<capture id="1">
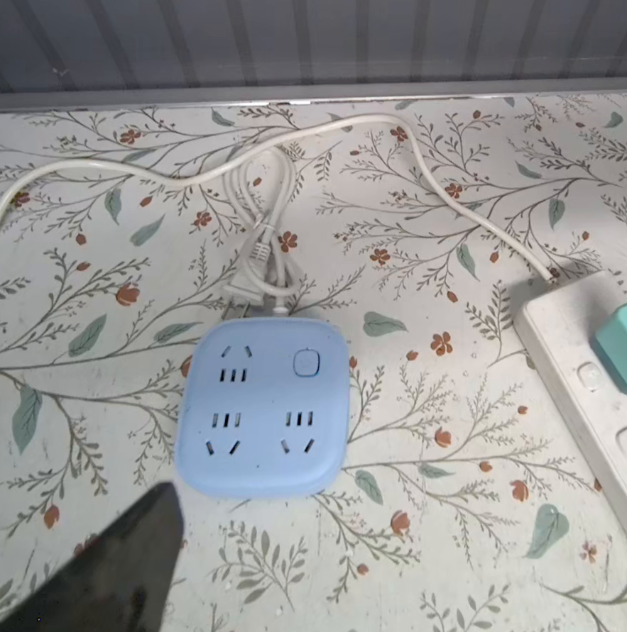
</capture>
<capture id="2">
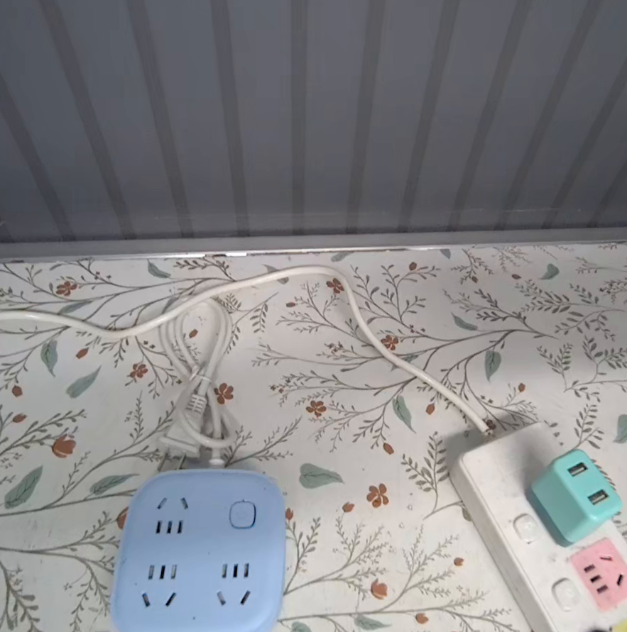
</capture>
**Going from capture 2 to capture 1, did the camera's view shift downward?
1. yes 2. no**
1

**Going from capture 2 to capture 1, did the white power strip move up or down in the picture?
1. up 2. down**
1

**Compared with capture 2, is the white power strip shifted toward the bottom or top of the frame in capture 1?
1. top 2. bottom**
1

